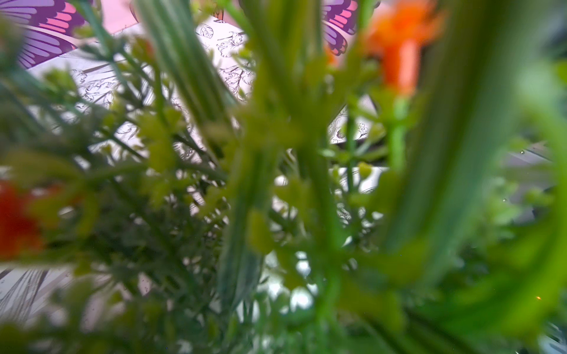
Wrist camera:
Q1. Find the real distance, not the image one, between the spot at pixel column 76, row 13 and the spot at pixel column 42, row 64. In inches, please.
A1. 4.4

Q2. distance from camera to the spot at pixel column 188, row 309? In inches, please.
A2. 2.8

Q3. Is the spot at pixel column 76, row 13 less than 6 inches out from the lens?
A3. No.

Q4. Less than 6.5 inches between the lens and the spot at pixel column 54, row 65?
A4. No.

